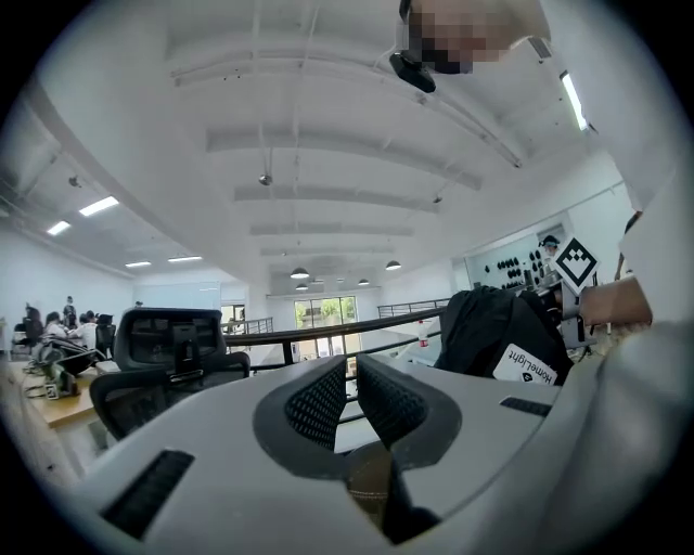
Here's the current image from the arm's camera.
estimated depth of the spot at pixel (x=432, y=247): 5157mm
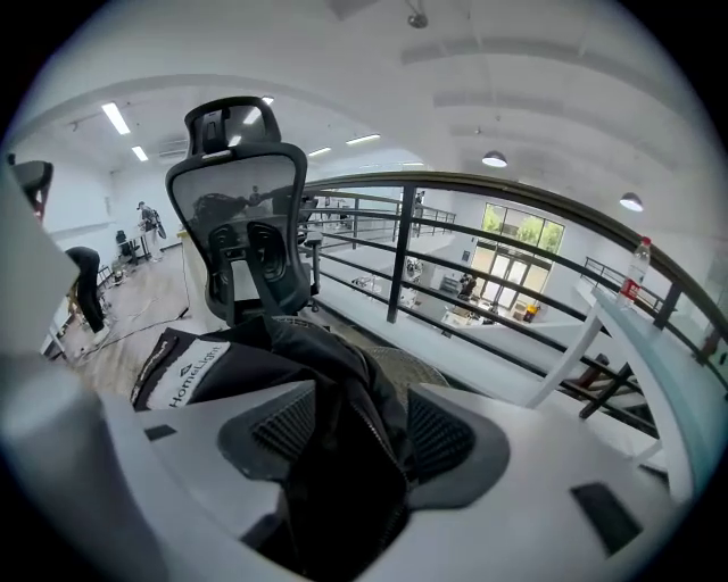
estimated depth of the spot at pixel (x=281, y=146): 382mm
